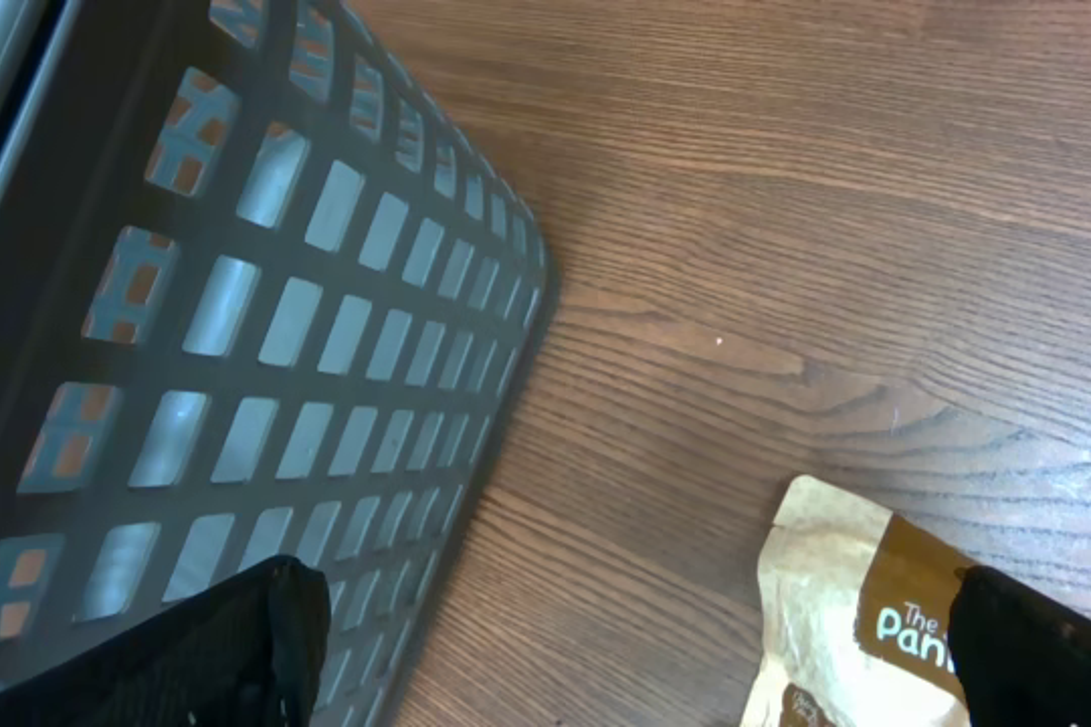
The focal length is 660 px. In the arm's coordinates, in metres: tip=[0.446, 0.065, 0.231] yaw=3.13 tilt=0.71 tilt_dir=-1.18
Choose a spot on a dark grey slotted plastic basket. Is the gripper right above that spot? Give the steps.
Dark grey slotted plastic basket: at (249, 364)
Going straight down, the gripper lands at: (780, 523)
Gap right in the picture ~ -0.123 m
Gap up in the picture ~ 0.048 m
Picture right, in the arm's axes = (cos(yaw), sin(yaw)) = (cos(3.13), sin(3.13)) = (-1.000, 0.012)
Picture up, in the arm's axes = (-sin(yaw), cos(yaw)) = (-0.012, -1.000)
Move = gap right * picture right + gap up * picture up = -0.123 * (-1.000, 0.012) + 0.048 * (-0.012, -1.000) = (0.122, -0.049) m
Target = tip + move = (0.446, 0.065) + (0.122, -0.049) = (0.568, 0.016) m
Length of the move = sqrt(0.122**2 + (-0.049)**2) = 0.131 m
Lined up (within 0.02 m)? 0.131 >= 0.02, so no
